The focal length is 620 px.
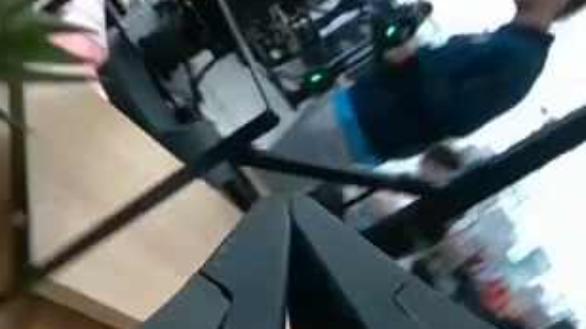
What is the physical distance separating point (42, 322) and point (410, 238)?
22.50 inches

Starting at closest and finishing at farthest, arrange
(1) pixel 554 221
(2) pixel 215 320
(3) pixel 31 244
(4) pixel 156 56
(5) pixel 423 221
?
(2) pixel 215 320
(3) pixel 31 244
(4) pixel 156 56
(5) pixel 423 221
(1) pixel 554 221

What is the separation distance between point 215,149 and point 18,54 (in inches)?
4.31

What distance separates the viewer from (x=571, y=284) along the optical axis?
4182 millimetres

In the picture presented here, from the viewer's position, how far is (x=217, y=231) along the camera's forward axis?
0.55 m

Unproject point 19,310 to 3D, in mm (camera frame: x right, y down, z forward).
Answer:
(-152, 81, 335)

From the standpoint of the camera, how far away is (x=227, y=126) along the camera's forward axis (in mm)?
758

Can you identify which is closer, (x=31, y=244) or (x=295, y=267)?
(x=295, y=267)

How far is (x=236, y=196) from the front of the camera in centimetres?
82.1

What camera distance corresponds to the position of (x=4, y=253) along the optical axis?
34.4 centimetres

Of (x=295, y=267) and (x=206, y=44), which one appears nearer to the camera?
(x=295, y=267)

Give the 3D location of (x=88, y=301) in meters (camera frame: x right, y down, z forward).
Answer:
(-0.108, 0.072, 0.322)

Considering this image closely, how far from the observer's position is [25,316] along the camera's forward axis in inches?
13.20

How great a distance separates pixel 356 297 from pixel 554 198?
4.52 meters

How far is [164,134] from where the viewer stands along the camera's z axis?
24.51 inches

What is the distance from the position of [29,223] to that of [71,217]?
36mm

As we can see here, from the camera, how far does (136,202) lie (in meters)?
0.28

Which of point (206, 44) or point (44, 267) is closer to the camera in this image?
point (44, 267)

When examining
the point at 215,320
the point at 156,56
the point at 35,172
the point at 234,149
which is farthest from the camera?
the point at 156,56

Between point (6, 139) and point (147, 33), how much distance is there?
1.241ft

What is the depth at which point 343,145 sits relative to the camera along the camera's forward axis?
2.49m

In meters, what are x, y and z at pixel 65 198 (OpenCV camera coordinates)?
(-0.132, 0.020, 0.348)

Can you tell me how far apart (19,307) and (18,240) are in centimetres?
5.5
